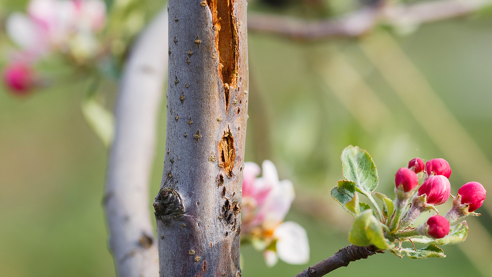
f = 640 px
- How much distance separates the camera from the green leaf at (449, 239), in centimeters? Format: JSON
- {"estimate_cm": 22.2}
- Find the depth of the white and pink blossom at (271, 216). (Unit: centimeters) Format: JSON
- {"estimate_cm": 29.8}
